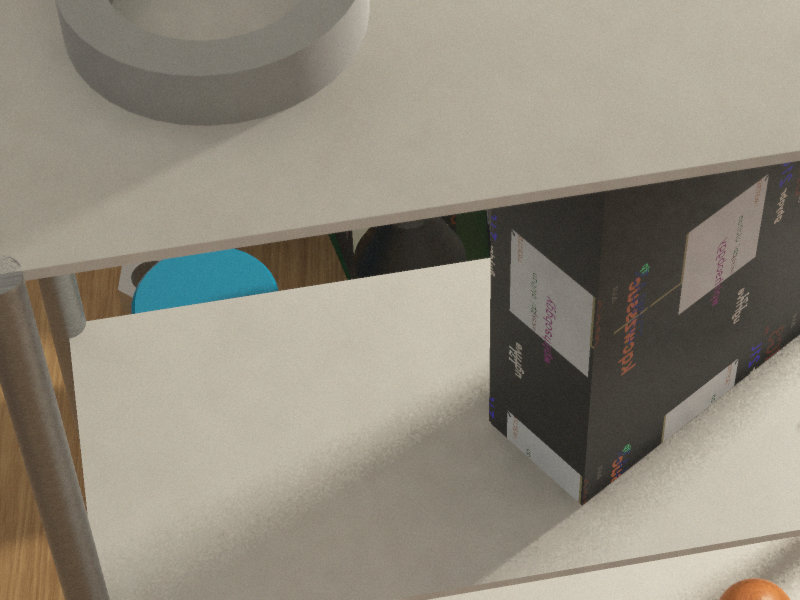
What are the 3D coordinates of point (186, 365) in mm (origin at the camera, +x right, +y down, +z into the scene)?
(-97, 30, 956)

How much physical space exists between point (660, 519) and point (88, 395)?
261 millimetres

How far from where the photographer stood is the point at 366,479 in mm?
915

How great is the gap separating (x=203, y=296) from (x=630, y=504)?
0.342 meters

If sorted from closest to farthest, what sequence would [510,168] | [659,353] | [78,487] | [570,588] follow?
[510,168] < [78,487] < [659,353] < [570,588]

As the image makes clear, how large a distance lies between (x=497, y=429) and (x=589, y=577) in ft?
0.858

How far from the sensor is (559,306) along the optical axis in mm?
818

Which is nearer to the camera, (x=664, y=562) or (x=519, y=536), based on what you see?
(x=519, y=536)

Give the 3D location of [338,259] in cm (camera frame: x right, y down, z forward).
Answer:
(-3.9, -2.5, 131.8)

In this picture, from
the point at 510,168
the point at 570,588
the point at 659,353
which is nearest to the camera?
the point at 510,168

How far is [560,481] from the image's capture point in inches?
35.68

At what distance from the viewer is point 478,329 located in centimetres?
96.4

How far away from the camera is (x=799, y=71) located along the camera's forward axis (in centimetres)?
72.1

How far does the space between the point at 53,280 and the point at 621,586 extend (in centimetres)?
39.3

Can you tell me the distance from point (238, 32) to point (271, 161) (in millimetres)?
63

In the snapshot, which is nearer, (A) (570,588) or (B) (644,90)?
(B) (644,90)

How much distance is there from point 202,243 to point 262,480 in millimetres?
254

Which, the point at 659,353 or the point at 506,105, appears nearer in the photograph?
the point at 506,105

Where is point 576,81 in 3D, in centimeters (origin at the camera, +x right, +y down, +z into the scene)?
(6.0, -7.5, 72.1)

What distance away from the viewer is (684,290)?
84.0 centimetres

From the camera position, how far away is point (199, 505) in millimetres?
909

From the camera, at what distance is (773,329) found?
3.053ft

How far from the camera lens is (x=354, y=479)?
3.002ft
